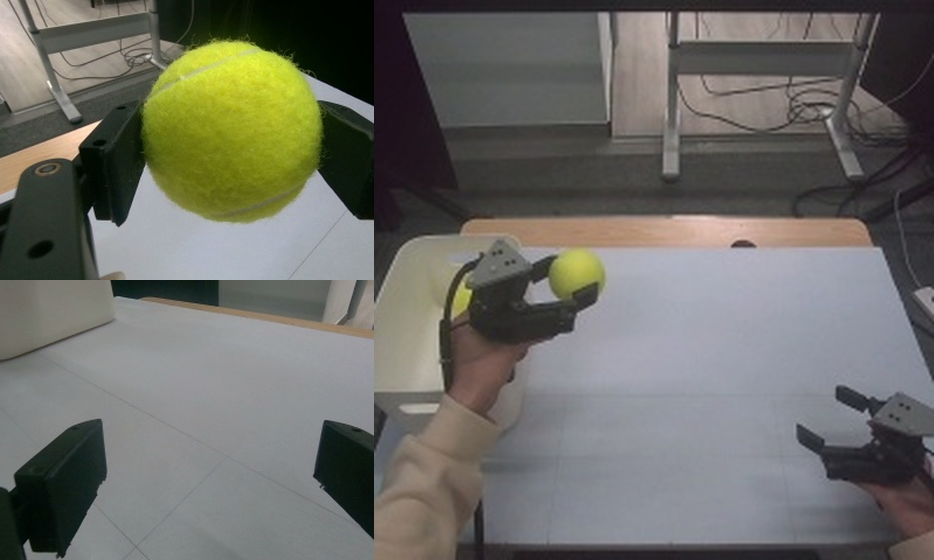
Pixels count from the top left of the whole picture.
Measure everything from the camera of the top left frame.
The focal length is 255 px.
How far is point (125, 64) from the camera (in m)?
2.075
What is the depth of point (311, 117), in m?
0.091
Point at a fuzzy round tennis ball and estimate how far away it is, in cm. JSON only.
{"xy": [231, 130], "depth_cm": 8.1}
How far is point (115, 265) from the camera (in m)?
0.264
